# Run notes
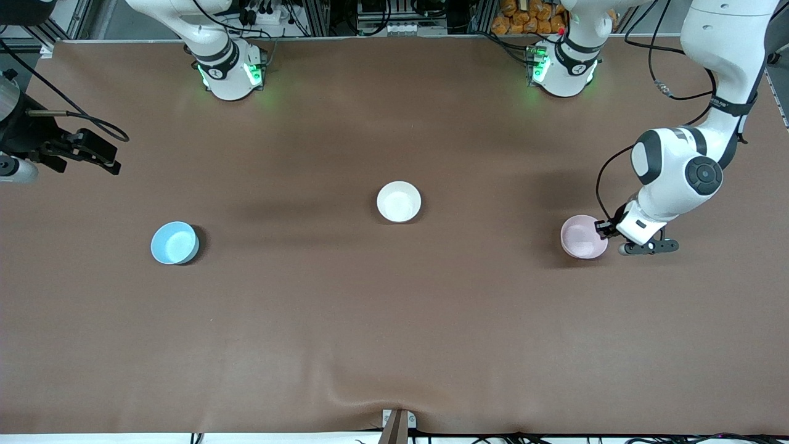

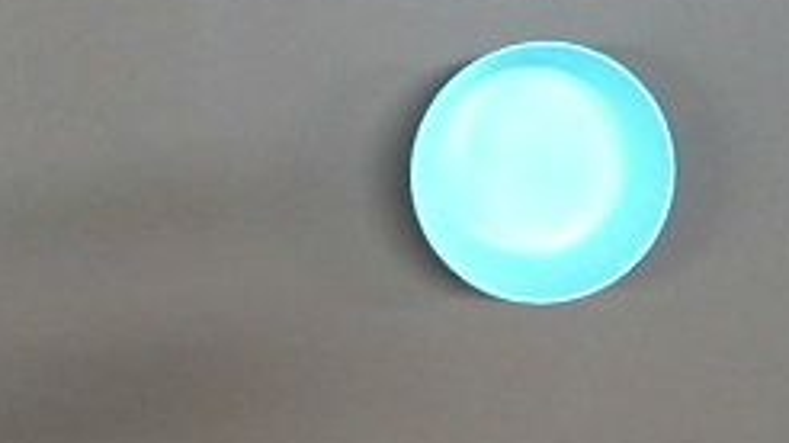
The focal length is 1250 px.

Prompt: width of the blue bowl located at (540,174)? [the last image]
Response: 0.125 meters.

